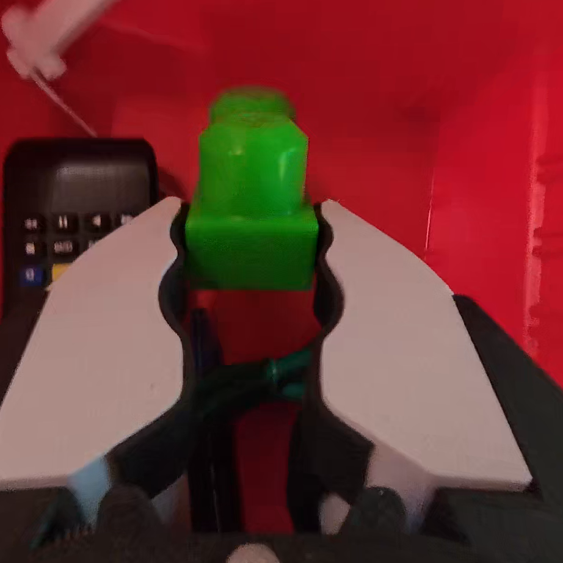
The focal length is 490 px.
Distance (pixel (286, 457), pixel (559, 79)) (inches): 5.8
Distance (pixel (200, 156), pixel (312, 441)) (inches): 2.7
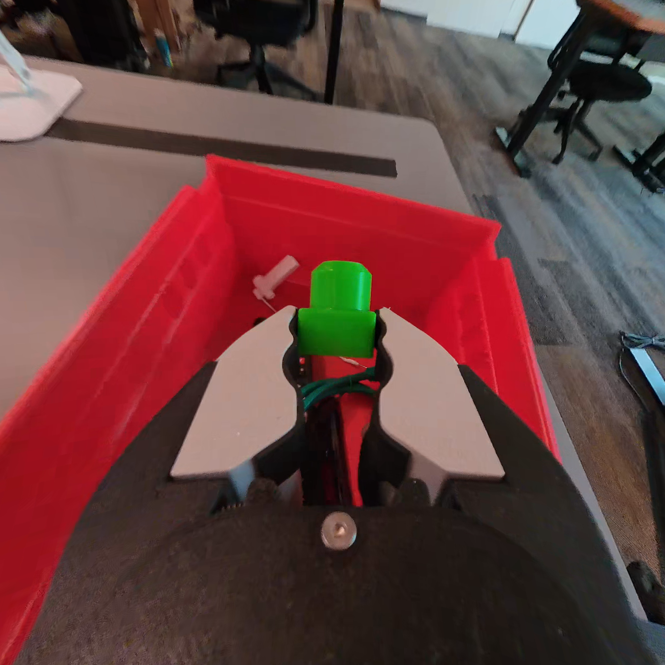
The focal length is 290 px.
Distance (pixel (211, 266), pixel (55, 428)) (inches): 5.3
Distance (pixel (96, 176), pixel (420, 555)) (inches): 17.2
